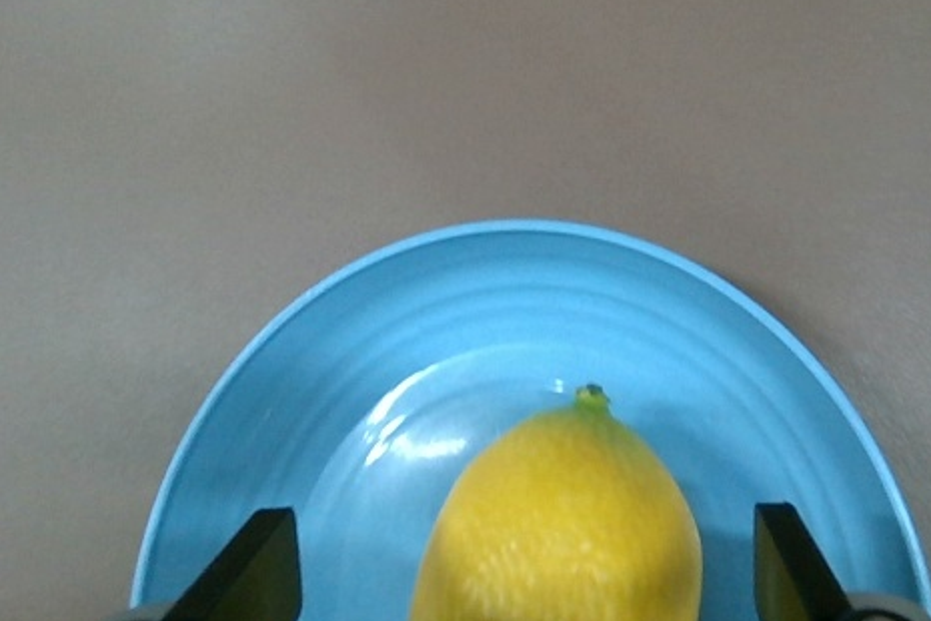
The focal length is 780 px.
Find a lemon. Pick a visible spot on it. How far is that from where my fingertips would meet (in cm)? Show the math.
Where the fingertips would meet: at (528, 517), depth ≈ 16.4 cm
Lemon: at (553, 561), depth ≈ 14.6 cm
Ahead = object depth - fingertip depth = 14.6 - 16.4 = -1.8 cm
Right of the fingertips ≈ 0.6 cm
Down from the fingertips ≈ 0.2 cm
Total distance = sqrt(ahead^2 + right^2 + down^2) = sqrt((-1.8)^2 + 0.6^2 + 0.2^2) = 1.9 cm
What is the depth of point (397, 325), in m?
0.22
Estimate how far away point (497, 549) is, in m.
0.15
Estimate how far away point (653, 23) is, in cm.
24.1
